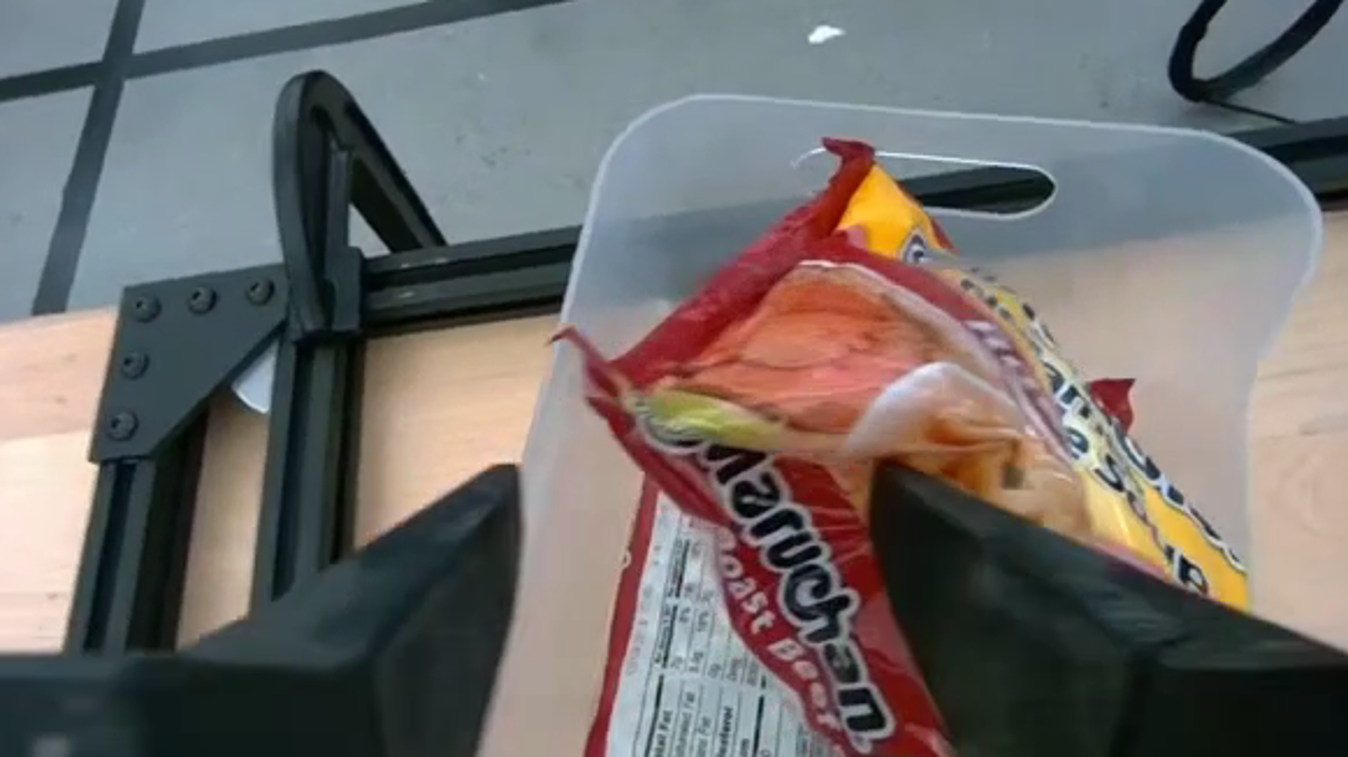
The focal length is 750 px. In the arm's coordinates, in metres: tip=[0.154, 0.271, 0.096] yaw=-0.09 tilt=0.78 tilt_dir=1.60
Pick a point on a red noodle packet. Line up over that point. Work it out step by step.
Red noodle packet: pixel (813, 486)
Going straight down, the gripper lands at: (702, 517)
Offset right in the image ~ 0.017 m
Offset up in the image ~ 0.004 m
Image right, in the arm's axes = (cos(yaw), sin(yaw)) = (cos(-0.09), sin(-0.09)) = (0.996, -0.090)
Image up, in the arm's axes = (-sin(yaw), cos(yaw)) = (0.090, 0.996)
Move = offset right * image right + offset up * image up = 0.017 * (0.996, -0.090) + 0.004 * (0.090, 0.996) = (0.017, 0.002) m
New position = tip + move = (0.154, 0.271) + (0.017, 0.002) = (0.171, 0.273) m
Length of the move = sqrt(0.017**2 + 0.002**2) = 0.017 m
Already lined up (within 0.02 m)? 0.017 < 0.02, so yes
